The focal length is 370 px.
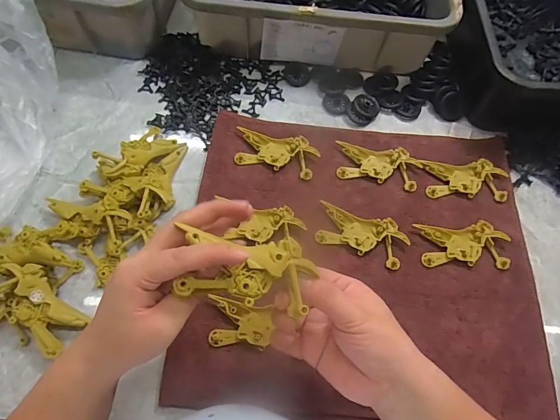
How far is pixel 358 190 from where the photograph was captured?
45.2cm

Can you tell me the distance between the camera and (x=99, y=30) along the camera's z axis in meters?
0.48

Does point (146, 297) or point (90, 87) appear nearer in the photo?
point (146, 297)

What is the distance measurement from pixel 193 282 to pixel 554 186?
0.48 meters

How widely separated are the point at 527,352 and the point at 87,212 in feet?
1.60

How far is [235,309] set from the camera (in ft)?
1.24

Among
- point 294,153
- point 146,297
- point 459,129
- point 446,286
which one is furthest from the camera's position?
point 459,129

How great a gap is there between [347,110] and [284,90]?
9.3cm

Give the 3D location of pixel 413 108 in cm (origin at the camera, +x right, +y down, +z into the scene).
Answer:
(18.9, -14.3, 52.0)

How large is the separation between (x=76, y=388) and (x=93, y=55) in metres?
0.45

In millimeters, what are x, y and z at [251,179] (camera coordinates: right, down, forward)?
(-35, -37, 452)

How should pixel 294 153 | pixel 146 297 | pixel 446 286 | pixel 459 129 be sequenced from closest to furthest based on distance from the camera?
1. pixel 146 297
2. pixel 446 286
3. pixel 294 153
4. pixel 459 129

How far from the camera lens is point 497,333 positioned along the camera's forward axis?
1.281ft

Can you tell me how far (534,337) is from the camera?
0.39 m

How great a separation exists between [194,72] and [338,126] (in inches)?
8.31

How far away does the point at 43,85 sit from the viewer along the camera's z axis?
0.45m

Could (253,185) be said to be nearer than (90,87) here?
Yes

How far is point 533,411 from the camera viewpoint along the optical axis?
14.12 inches

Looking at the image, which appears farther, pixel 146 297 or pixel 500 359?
pixel 500 359

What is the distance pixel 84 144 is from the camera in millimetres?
468

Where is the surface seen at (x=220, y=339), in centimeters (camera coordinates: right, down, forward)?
(-6.0, 13.0, 37.0)

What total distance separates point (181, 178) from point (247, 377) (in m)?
0.24

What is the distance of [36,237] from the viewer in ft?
1.25
